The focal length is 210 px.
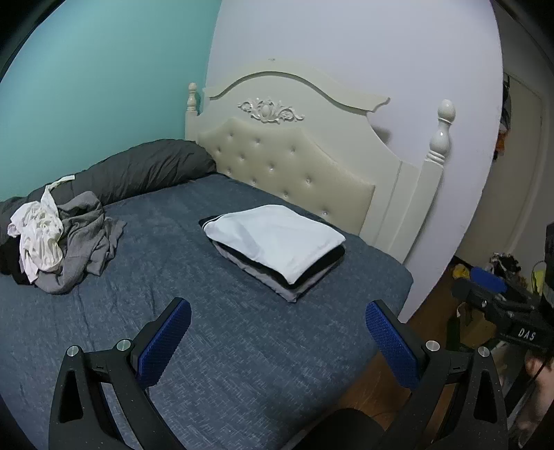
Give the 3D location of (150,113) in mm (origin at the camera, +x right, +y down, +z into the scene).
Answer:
(-798, -761, 1007)

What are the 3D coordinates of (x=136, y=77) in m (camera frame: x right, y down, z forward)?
(-0.831, -0.935, 0.793)

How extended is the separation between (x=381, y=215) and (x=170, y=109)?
1.360 metres

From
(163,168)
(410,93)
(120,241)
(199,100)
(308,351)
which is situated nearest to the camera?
(308,351)

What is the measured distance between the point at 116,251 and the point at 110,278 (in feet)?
0.442

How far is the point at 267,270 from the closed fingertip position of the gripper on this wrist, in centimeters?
39.4

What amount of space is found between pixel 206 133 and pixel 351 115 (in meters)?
0.839

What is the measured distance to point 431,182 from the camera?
514 mm

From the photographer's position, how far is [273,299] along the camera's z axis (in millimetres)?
514

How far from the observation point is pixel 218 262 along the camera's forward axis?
24.02 inches

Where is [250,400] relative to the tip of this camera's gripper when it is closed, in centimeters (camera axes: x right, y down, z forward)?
(-4.7, 26.1, 16.4)

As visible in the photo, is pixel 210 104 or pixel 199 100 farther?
pixel 199 100

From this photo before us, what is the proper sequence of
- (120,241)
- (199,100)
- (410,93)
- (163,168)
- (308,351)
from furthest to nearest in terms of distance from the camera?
(199,100)
(163,168)
(120,241)
(410,93)
(308,351)

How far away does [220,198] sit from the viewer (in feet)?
3.016

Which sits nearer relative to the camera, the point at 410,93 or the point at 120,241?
the point at 410,93

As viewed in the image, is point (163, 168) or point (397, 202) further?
point (163, 168)

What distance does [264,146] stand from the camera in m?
0.882

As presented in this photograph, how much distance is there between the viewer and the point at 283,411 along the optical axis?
11.09 inches

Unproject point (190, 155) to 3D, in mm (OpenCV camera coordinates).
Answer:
(-455, -414, 1002)

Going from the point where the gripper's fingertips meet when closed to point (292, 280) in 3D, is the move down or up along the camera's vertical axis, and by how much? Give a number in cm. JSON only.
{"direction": "down", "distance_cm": 6.3}

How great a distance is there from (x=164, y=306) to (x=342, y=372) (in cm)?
44.1

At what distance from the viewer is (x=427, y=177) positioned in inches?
20.44

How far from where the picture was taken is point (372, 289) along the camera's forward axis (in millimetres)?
544

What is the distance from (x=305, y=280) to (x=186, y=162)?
0.866m

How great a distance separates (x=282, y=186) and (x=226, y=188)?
0.279m

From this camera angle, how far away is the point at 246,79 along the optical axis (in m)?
0.792

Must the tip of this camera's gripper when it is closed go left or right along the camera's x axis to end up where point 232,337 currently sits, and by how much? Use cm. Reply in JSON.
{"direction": "left", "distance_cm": 9.5}
